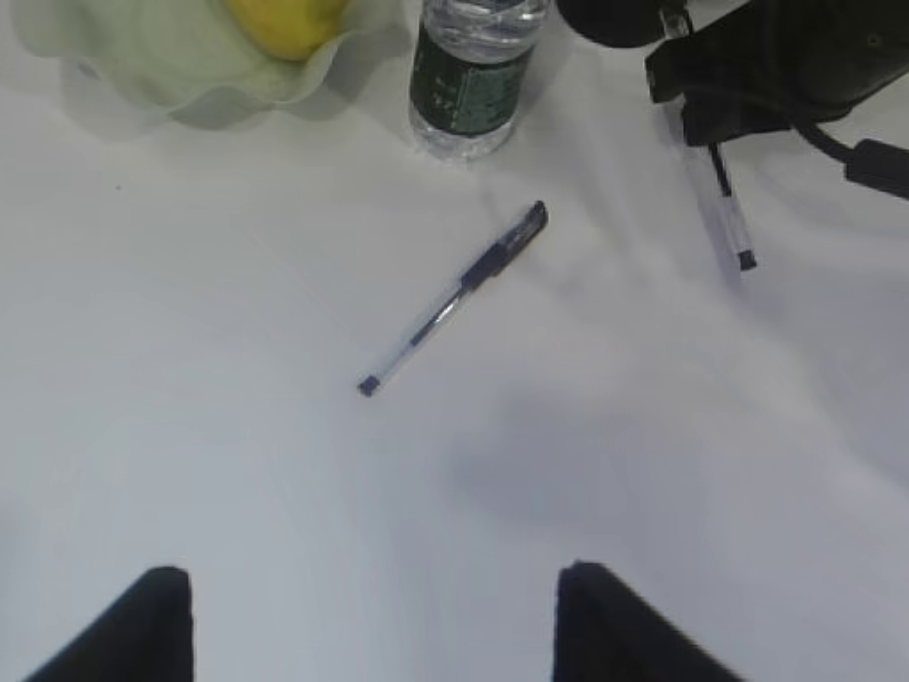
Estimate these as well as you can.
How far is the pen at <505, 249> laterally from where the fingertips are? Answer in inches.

3.0 inches to the right.

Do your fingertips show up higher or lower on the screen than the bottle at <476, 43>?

Lower.

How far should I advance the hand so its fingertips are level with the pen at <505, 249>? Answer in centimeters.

Approx. 36.9 centimeters.

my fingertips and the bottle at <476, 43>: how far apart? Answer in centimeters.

Approx. 35.9 centimeters.

